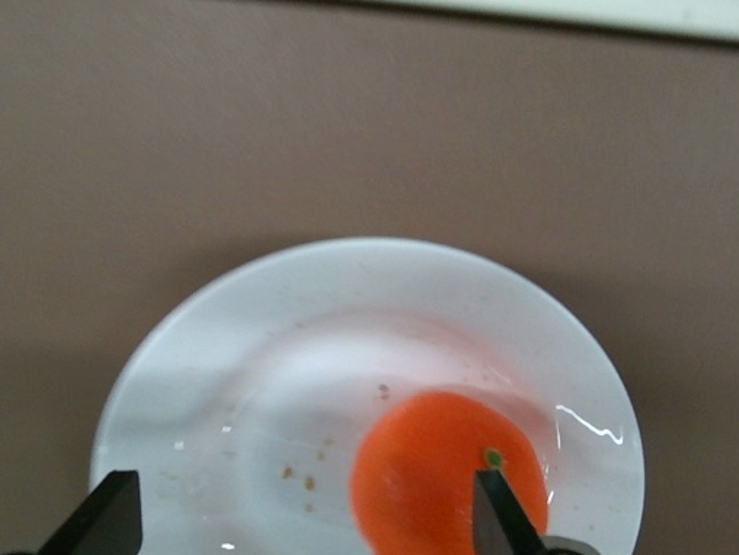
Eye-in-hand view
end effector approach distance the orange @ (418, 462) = 5.6 cm
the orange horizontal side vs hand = right
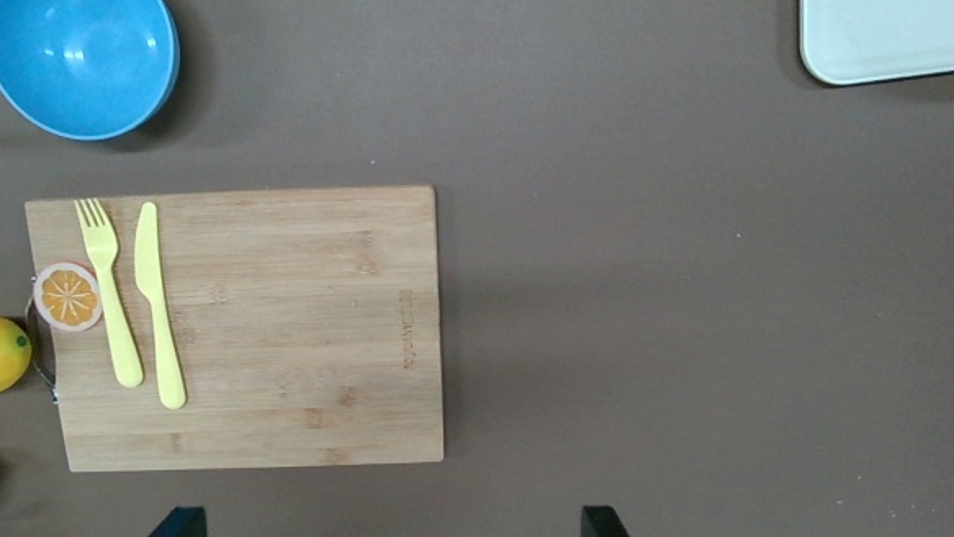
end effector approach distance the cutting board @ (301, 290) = 36.3 cm
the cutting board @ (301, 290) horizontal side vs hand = left
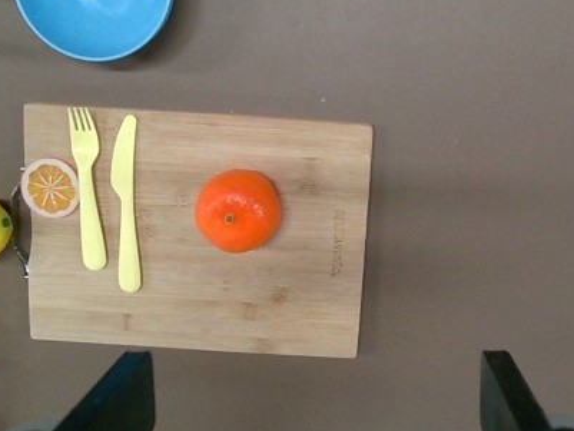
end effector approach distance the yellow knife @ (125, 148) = 36.6 cm
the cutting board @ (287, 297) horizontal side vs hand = left
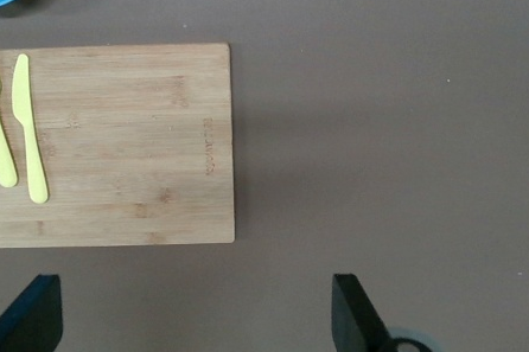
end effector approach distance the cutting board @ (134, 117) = 36.4 cm
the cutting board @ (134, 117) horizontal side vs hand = left
